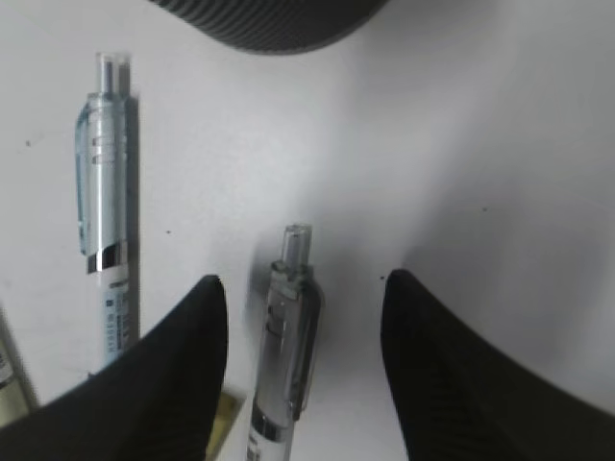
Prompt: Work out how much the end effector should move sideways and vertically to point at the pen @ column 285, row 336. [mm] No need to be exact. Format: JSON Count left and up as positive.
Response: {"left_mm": 5, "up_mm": -9}

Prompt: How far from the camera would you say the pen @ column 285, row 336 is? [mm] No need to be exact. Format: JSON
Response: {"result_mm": 126}

